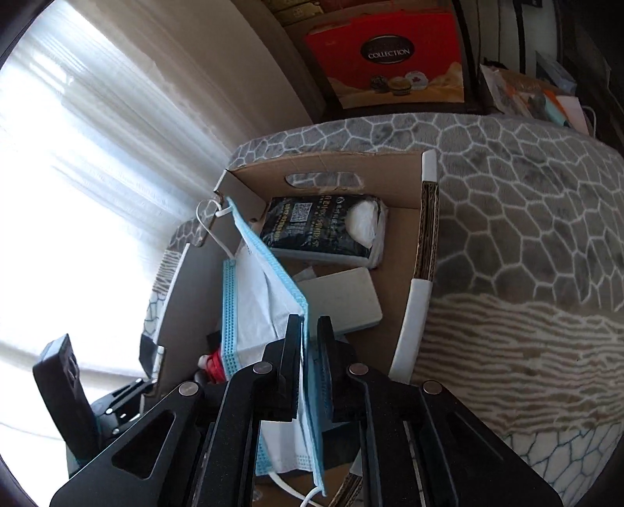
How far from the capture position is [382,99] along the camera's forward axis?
0.482 m

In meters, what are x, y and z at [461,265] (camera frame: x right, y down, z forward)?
(0.109, 0.004, 0.144)

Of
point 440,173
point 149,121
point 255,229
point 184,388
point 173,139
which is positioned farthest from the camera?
point 173,139

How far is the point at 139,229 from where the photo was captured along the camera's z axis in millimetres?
405

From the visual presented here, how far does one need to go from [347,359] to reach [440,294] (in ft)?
0.311

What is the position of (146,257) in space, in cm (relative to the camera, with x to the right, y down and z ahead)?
(-34.9, -0.3, 44.0)

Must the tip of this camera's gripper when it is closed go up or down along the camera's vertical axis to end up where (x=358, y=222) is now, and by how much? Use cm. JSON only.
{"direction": "up", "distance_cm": 6.2}

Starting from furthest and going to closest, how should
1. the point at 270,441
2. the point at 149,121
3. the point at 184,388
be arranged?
the point at 149,121, the point at 270,441, the point at 184,388

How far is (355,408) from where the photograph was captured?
0.217 ft

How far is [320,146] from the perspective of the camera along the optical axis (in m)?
0.252

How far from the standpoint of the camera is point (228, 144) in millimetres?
346

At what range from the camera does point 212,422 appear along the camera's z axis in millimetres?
63

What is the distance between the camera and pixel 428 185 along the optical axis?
0.112 m

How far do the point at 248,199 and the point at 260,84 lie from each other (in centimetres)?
32.5

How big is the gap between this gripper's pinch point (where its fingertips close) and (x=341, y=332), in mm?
28

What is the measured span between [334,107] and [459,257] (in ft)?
1.970

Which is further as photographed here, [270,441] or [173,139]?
[173,139]

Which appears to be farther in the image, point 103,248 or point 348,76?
point 348,76

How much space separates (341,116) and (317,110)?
86 mm

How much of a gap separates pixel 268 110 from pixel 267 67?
98 mm

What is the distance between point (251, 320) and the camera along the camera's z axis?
156 mm

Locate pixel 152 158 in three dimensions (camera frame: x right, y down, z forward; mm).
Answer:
(-276, -180, 339)

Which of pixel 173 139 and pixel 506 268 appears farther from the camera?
pixel 173 139

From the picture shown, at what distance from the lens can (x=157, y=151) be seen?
326 millimetres

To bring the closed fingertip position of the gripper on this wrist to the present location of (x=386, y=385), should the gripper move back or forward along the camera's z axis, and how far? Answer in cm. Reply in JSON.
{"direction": "back", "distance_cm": 6.0}

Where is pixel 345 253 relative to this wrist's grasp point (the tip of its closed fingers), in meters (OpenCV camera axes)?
(0.026, -0.040, 0.033)

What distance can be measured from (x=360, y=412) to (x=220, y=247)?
18.5cm
